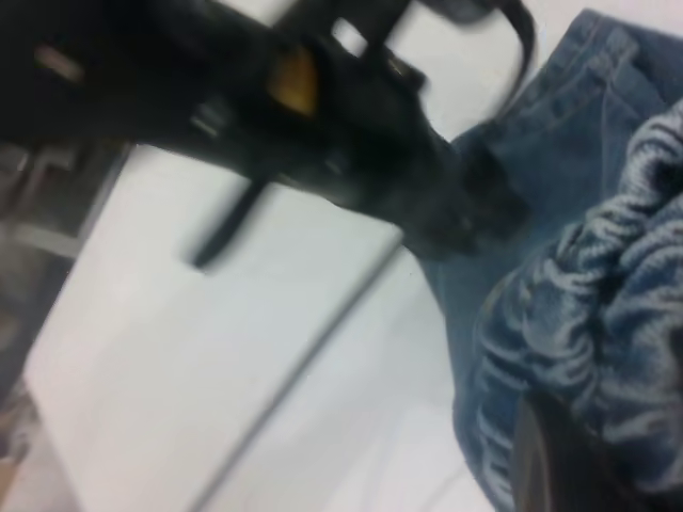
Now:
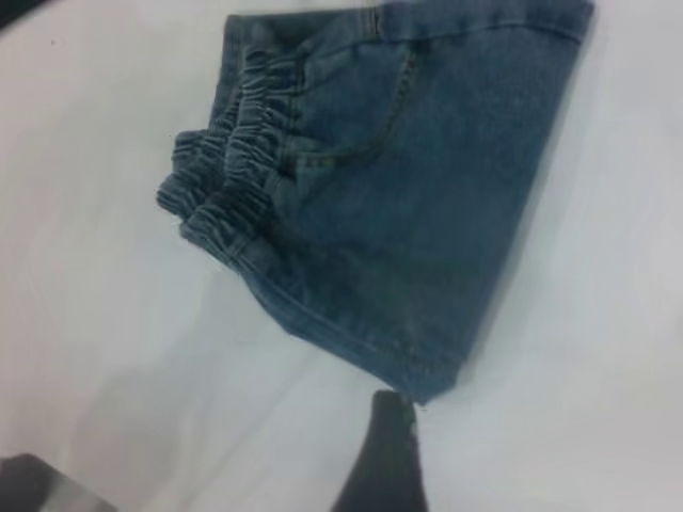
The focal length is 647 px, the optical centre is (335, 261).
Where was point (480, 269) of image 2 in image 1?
out of view
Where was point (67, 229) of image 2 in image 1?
[287, 343]
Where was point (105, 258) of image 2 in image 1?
[322, 400]
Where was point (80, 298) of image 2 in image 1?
[274, 435]
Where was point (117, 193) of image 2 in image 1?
[366, 325]
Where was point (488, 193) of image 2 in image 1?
out of view
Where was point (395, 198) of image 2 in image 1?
out of view
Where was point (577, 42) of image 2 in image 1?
out of view
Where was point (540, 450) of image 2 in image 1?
out of view
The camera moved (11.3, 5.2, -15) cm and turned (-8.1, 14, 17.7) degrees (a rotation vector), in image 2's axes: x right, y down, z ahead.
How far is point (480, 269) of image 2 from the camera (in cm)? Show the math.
Match in image 1: out of view, so can't triangulate
Depth ≈ 38.5 cm
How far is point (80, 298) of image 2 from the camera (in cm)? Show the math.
Match in image 1: (274, 435)
Lens distortion: small
With the camera's turn undone = (274, 435) rotated by (8.1, -14, -17.7) degrees = (158, 381)
Parallax in y = 381 - 298 = 83 px
Pixels from centre = 381 - 261 = 120 px
Depth = (focal length · move down - pixels from centre · move ahead) / parallax = (647 · 5.2 - 120 · (-15)) / 83 = (3364.4 - (-1800)) / 83 = 5164.4 / 83 = 62.2 cm
